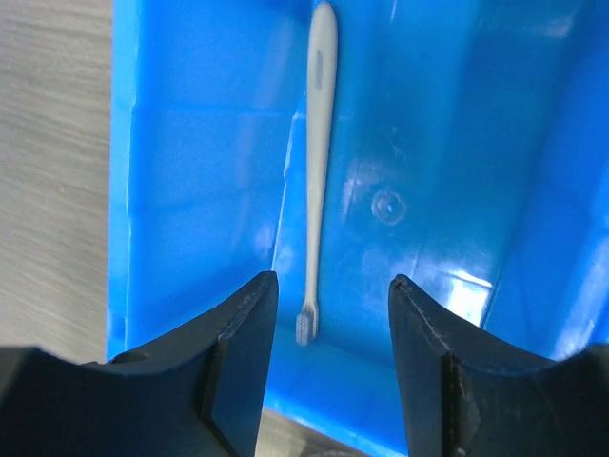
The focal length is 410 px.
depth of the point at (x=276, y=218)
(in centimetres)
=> About 23.9 cm
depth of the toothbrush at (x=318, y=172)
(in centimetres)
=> About 22.1 cm
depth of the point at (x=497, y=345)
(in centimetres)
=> About 7.9 cm
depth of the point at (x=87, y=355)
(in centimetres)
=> About 35.4 cm
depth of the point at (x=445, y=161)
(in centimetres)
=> About 19.7 cm
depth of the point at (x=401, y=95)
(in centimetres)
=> About 20.0 cm
